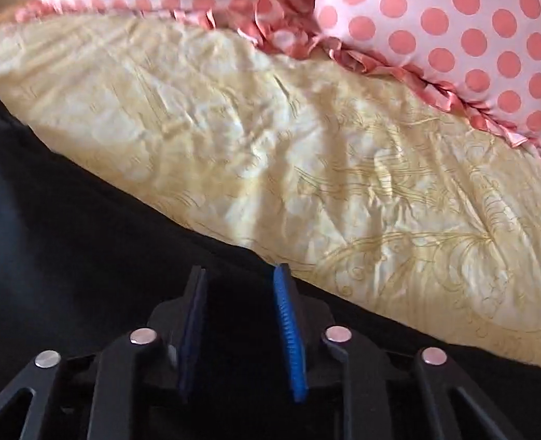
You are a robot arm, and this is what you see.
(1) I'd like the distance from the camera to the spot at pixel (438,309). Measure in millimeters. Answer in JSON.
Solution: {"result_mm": 149}
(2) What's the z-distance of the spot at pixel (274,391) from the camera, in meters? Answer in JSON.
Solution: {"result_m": 0.11}
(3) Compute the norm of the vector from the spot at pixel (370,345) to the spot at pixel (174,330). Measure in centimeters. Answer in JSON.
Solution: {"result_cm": 5}
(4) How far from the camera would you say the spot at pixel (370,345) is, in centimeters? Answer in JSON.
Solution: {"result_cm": 7}
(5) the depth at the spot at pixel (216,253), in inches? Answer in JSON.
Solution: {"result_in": 5}
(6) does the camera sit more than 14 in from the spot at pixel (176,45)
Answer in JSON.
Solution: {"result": false}
